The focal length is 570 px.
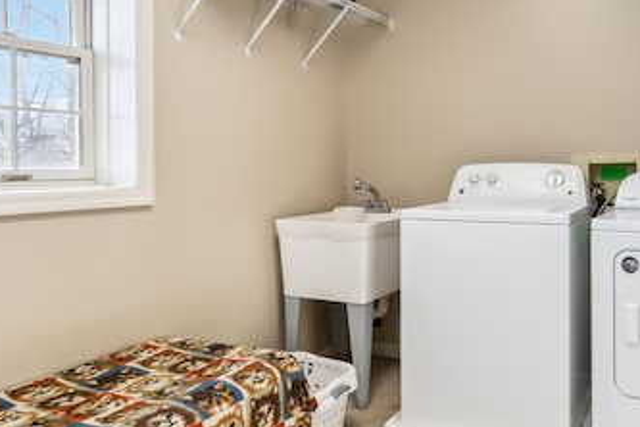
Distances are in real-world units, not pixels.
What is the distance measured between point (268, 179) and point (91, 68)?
0.86 m

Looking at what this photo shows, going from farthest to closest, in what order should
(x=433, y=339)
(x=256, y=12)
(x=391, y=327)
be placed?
1. (x=391, y=327)
2. (x=256, y=12)
3. (x=433, y=339)

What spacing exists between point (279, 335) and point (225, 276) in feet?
1.57

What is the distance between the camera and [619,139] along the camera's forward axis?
247 centimetres

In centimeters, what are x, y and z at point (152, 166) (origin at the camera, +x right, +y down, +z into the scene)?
(-59, -18, 228)

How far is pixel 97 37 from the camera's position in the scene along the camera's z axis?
7.52 ft

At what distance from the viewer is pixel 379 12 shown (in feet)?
10.4

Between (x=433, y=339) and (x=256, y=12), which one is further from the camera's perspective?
(x=256, y=12)

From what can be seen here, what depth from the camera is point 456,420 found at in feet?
7.19

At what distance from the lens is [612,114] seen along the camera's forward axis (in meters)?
2.49

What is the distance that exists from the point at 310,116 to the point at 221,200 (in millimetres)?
769

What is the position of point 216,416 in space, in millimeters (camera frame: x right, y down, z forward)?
(-257, 534, 1621)

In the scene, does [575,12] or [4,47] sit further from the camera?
[575,12]

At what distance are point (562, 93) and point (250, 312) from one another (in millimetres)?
1805

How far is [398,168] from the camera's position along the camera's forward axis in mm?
3181

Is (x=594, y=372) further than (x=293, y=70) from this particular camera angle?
No

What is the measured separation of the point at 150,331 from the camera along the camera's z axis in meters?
2.30

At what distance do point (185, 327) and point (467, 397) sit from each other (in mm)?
1141

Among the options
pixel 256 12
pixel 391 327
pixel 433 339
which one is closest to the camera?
pixel 433 339

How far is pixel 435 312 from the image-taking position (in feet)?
7.26

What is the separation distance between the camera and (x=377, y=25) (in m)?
3.20

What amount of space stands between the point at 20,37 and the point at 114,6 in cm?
34

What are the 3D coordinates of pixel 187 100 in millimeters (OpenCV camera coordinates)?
(-504, -451, 2410)
